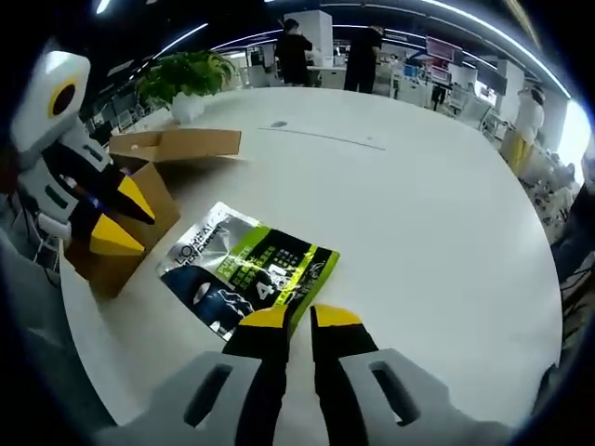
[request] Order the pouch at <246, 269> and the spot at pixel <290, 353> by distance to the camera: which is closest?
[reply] The spot at pixel <290, 353> is closer to the camera.
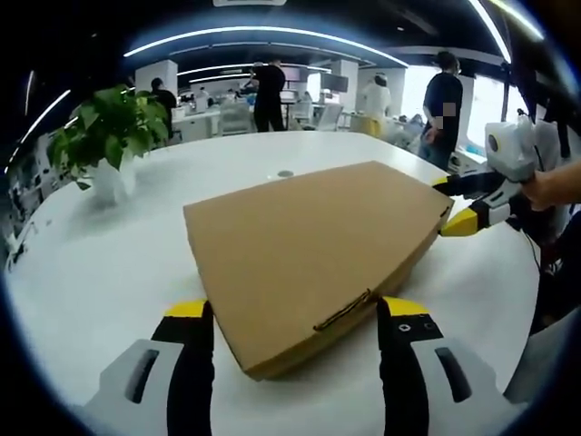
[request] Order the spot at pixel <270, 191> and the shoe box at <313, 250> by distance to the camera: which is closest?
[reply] The shoe box at <313, 250> is closer to the camera.
